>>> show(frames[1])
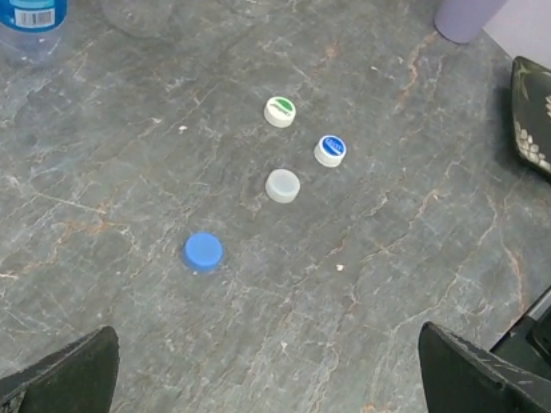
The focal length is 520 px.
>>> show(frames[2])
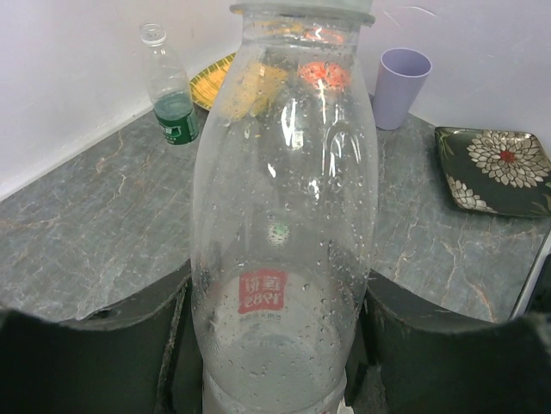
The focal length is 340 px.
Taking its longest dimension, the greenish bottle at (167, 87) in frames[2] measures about 17.7cm.
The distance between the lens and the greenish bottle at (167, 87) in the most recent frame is 47.7cm.
